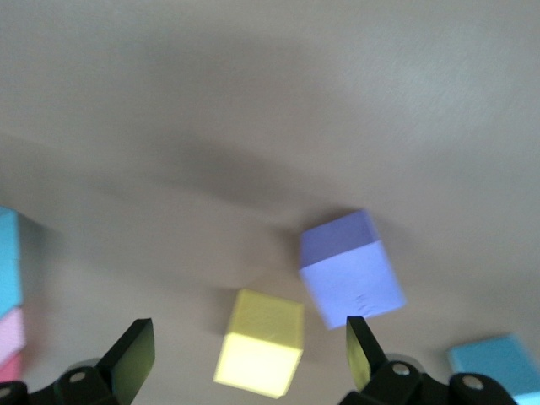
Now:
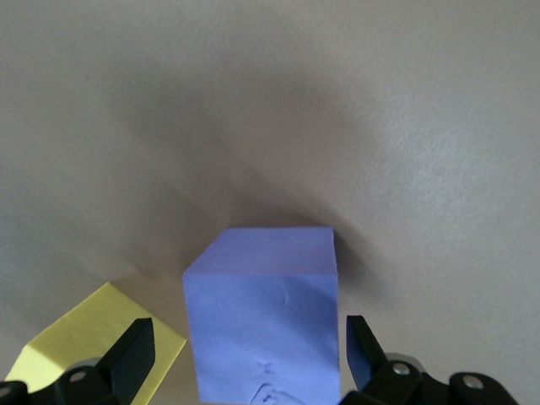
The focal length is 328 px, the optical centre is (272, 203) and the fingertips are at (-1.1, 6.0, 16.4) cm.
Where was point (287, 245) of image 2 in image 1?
[345, 233]
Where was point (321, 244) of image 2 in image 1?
[362, 224]
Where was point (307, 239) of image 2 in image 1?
[355, 224]
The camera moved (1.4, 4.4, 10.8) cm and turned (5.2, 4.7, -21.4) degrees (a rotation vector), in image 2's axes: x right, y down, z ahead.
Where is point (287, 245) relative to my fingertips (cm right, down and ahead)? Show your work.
Match in image 1: (345, 233)
Lens distortion: small
Corrected for the turn = (345, 233) rotated by (-5.2, -4.7, 21.4) degrees = (297, 282)
Parallax in y = 282 − 245 = 37 px
Pixels from centre = 282 − 203 = 79 px
Depth = (focal length × move down − pixels from centre × move ahead) ÷ parallax = (328 × 4.4 − 79 × 10.8) ÷ 37 = (1443.2 − 853.2) ÷ 37 = 590 ÷ 37 = 15.9 cm
Right of the camera = (x − centre x) × depth ÷ focal length = (287 − 272) × 15.9 ÷ 328 = 0.7 cm
Down from the camera = (y − centre y) × depth ÷ focal length = (245 − 203) × 15.9 ÷ 328 = 2.0 cm
From the fingertips = (right, down, depth) − fingertips = (0.7, 2.0, 15.9) − (-1.1, 6.0, 16.4) = (1.8, -4.0, -0.5) cm
Would the fingertips close on that exact spot? no
